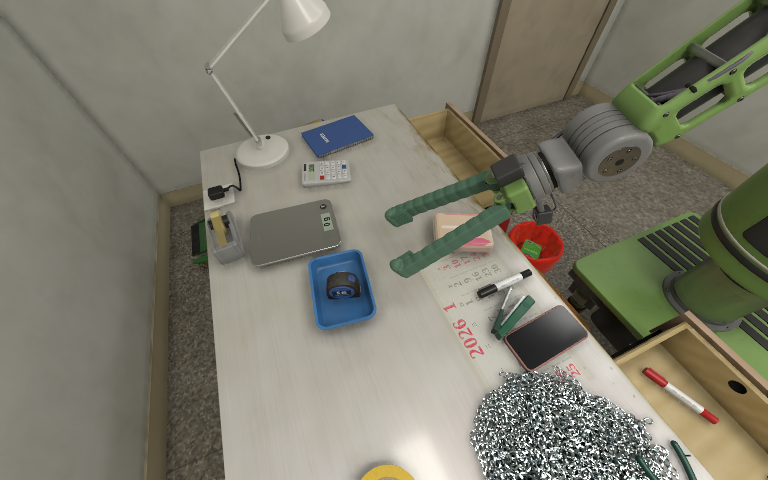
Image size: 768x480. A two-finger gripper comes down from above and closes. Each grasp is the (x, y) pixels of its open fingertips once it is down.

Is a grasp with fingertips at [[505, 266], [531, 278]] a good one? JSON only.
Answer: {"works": false, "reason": "off_balance"}

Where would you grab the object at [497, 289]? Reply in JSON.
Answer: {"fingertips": [[497, 275], [523, 290]]}

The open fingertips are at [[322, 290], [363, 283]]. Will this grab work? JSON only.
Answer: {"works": true}

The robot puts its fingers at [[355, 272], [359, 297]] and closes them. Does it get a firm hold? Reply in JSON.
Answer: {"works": true}

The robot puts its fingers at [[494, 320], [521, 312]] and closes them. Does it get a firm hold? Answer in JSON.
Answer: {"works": false, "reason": "too_narrow"}

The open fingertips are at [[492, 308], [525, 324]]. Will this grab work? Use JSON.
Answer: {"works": true}

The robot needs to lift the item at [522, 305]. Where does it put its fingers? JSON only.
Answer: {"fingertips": [[493, 308], [523, 325]]}

